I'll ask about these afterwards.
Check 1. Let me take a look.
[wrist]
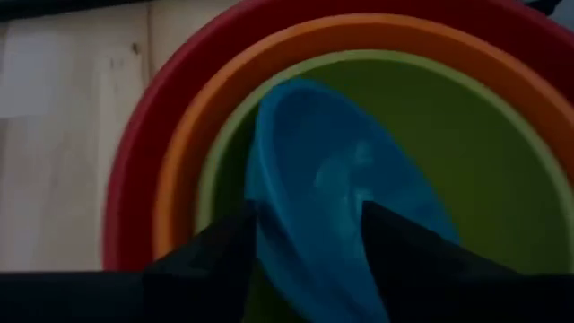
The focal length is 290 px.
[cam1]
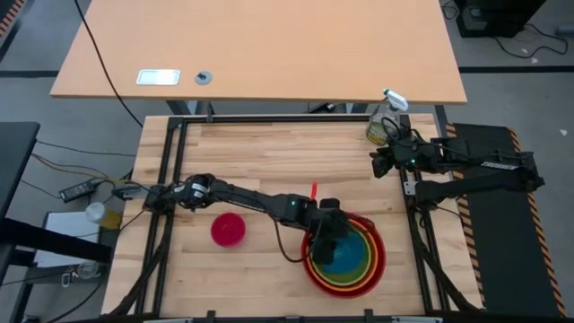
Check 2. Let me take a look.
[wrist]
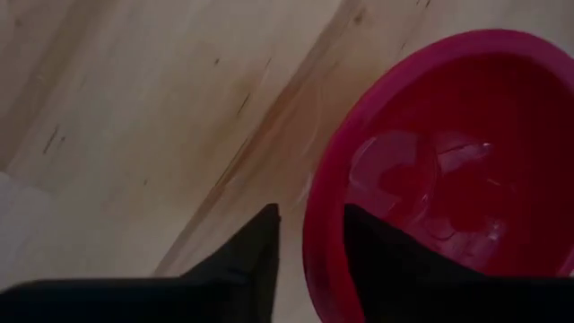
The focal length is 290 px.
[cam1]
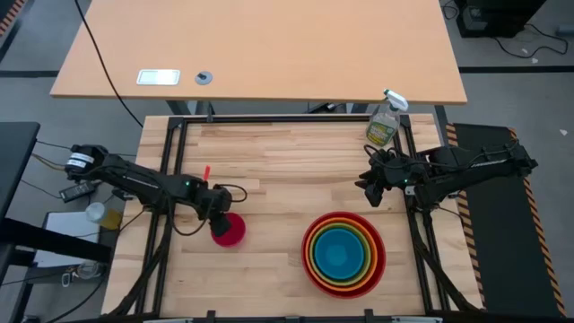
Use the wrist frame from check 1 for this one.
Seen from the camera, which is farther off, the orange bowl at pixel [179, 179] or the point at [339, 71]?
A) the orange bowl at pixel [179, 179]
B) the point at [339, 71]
B
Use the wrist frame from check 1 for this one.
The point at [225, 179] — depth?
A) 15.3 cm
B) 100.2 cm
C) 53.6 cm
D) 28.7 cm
A
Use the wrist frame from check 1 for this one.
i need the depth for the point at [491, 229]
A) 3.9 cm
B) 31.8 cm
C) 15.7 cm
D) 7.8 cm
C
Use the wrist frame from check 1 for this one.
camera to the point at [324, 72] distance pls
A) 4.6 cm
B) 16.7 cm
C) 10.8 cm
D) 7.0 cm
B
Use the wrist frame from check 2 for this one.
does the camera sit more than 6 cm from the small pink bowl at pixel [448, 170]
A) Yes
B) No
A
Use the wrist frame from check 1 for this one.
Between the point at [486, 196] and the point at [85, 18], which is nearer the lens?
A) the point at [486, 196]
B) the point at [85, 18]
A
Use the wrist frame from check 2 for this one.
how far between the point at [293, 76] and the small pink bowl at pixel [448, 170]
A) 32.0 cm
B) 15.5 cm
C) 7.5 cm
C
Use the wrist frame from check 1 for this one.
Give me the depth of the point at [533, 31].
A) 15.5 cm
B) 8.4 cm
A
